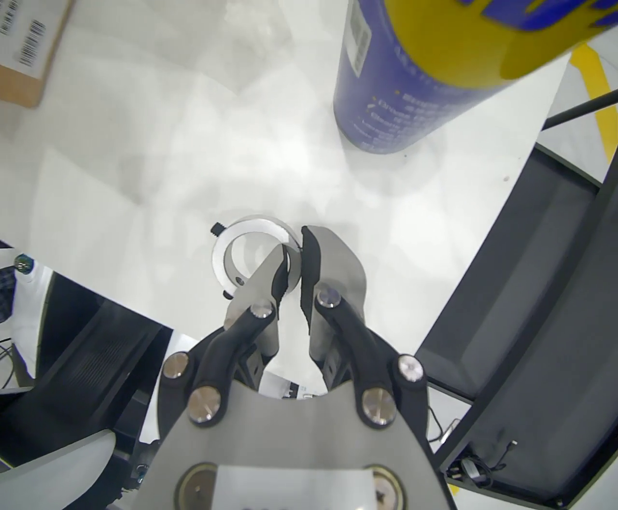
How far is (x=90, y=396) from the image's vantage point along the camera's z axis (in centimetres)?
45.4

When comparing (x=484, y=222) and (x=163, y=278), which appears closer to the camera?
(x=484, y=222)

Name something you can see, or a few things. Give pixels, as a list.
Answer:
- metal ring (227, 251)

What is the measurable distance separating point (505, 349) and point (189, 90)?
1.097 m

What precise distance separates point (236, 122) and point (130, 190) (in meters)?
0.098

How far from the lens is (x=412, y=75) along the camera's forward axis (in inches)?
2.48

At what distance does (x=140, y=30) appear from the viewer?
0.149 m

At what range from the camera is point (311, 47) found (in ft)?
0.472

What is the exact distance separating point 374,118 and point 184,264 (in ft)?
0.544

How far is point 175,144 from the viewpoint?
0.537 feet

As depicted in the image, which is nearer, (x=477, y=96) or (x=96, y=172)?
(x=477, y=96)

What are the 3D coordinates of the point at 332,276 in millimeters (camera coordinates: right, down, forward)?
(13, 13, 100)

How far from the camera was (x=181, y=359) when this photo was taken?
0.072 meters

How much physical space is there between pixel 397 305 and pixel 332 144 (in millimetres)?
127

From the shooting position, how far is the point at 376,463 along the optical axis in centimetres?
4.7

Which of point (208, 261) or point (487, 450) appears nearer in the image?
point (208, 261)

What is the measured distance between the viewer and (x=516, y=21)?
0.116 feet

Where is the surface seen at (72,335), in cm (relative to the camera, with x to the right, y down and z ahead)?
(-57.7, 22.7, 54.2)
